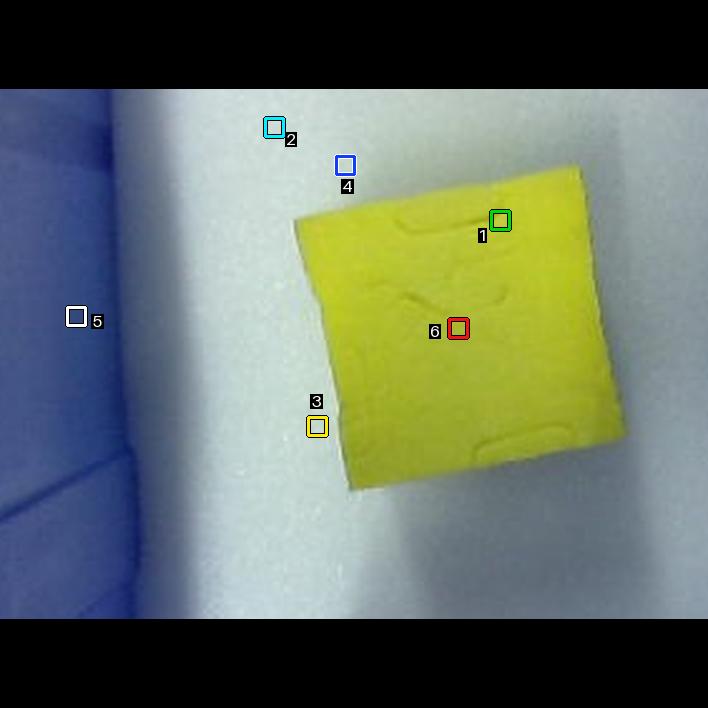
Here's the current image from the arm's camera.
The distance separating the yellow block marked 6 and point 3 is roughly 78 mm.
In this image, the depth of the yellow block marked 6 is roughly 243 mm.
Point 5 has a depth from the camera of 285 mm.
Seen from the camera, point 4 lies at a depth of 306 mm.
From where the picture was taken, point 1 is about 242 mm away.
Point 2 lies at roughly 307 mm from the camera.
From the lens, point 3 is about 309 mm away.
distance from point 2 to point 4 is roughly 20 mm
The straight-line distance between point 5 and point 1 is 107 mm.
